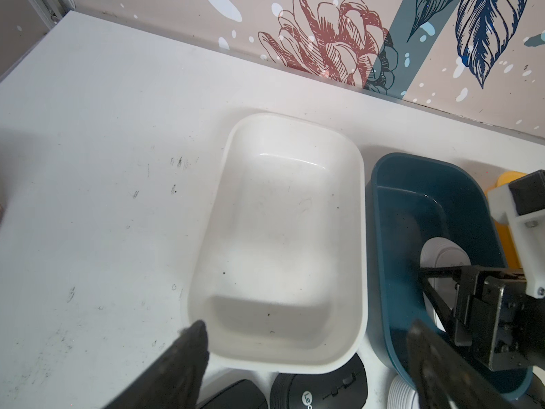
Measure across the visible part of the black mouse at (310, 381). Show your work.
Real span ≈ 9.3 cm
Edges: (274, 381), (367, 381)
Apparent span = 367 − 274 = 93 px
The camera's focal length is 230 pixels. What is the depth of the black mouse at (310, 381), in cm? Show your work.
Distance = focal length × real span / apparent span = 230 × 9.3 / 93 = 23.0 cm
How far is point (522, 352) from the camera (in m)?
0.18
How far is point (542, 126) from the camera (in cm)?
52.0
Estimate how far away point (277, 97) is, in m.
0.39
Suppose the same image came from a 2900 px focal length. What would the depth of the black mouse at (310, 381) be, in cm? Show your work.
Distance = focal length × real span / apparent span = 2900 × 9.3 / 93 = 290.0 cm
